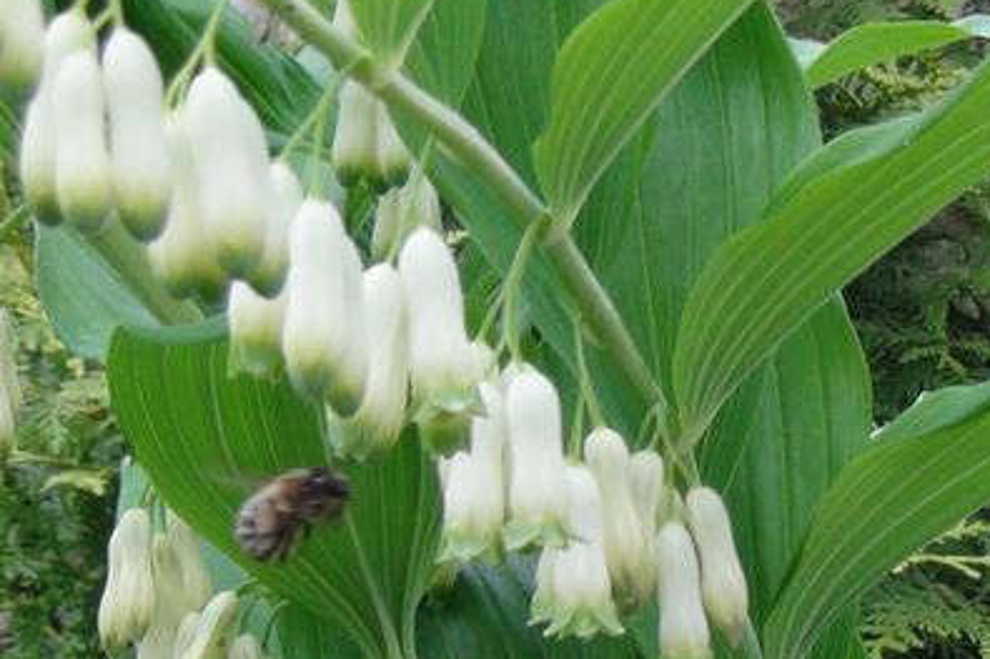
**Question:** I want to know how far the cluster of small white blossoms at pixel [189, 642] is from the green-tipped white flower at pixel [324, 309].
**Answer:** 8 cm.

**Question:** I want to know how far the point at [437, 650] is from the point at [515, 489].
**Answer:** 8 cm.

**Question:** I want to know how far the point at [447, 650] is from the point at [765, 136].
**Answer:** 8 cm.

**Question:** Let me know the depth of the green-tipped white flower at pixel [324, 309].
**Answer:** 34 cm.

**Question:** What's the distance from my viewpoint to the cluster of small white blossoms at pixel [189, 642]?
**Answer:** 41 cm.

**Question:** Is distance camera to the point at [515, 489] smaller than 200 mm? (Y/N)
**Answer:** N.

